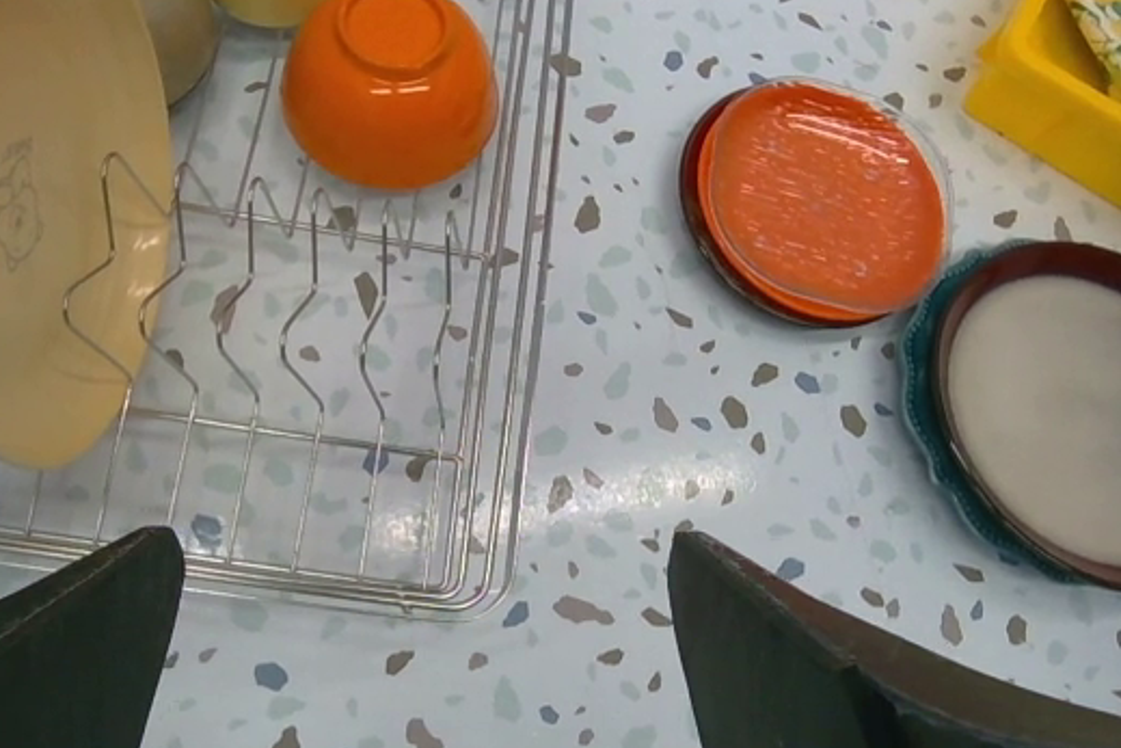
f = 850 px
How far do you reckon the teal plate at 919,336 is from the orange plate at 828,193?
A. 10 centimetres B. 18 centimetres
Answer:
A.
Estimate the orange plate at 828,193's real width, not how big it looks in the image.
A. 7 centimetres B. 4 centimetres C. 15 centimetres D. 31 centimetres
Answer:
C.
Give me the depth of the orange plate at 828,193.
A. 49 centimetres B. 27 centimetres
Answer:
A.
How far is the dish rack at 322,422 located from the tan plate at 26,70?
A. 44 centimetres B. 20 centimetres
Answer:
B.
